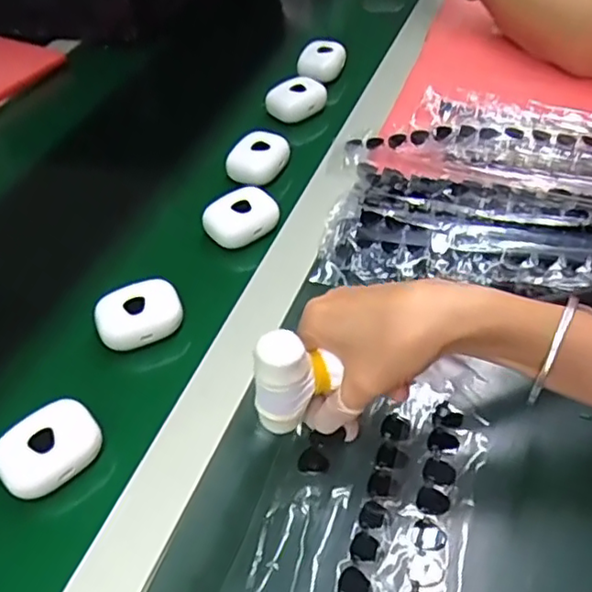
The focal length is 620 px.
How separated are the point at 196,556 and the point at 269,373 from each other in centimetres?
11.4

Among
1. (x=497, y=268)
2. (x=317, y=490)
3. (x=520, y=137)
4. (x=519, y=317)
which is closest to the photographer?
(x=519, y=317)

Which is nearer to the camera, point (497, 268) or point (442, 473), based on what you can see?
point (442, 473)

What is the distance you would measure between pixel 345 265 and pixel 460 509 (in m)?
0.19

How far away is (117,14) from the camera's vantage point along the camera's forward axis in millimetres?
746

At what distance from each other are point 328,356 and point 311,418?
47 millimetres

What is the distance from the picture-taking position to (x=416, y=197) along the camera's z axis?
1.439 ft

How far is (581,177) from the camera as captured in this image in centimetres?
48.6

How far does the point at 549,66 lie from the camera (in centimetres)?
61.0

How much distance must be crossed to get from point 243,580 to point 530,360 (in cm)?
18.1

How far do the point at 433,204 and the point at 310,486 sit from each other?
0.21 m

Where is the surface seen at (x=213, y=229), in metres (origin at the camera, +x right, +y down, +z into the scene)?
(-0.066, -0.053, 0.494)

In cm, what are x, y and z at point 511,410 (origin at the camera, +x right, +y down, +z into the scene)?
(14.6, 7.7, 42.0)

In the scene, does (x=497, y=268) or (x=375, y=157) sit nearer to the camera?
(x=497, y=268)

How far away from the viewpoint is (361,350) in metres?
0.31

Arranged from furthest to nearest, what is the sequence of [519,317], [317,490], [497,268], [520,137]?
1. [520,137]
2. [497,268]
3. [317,490]
4. [519,317]

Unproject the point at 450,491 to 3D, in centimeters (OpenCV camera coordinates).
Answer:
(8.5, 10.8, 34.3)

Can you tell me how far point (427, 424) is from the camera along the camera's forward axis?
0.38 m

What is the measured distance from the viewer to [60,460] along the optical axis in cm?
36.3

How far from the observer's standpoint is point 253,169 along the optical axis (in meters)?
0.55

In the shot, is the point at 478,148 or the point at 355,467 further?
the point at 478,148

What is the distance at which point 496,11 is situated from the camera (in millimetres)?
637

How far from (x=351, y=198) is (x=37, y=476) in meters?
0.29
